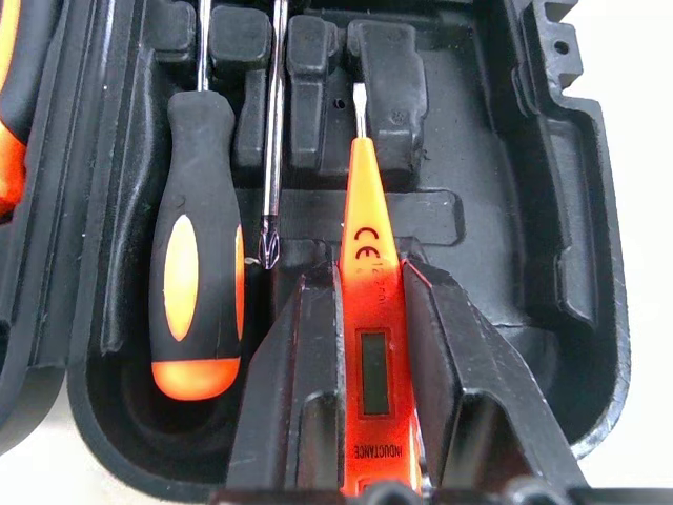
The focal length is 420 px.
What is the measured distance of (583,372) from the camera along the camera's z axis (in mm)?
113

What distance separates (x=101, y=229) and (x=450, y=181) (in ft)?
0.345

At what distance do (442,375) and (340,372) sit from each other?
1.6cm

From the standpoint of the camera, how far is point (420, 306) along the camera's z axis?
8.0cm

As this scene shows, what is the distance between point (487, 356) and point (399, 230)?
73 millimetres

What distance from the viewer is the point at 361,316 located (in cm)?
9.0

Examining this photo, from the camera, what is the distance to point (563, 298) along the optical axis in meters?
0.115

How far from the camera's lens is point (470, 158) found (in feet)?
0.467

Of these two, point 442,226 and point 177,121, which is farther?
point 442,226

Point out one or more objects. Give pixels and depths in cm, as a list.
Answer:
- small orange screwdriver (371, 305): 9.1 cm

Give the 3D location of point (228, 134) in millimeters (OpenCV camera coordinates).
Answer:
(-31, -35, 119)

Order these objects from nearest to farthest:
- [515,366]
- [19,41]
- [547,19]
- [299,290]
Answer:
1. [515,366]
2. [299,290]
3. [19,41]
4. [547,19]

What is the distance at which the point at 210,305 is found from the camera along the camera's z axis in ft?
0.331

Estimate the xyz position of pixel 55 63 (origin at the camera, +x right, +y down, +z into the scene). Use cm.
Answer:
(-7.4, -5.0, 10.8)

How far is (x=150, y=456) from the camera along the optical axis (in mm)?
92

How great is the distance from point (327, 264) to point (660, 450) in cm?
12.5

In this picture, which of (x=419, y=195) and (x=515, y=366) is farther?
(x=419, y=195)

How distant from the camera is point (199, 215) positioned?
0.347ft
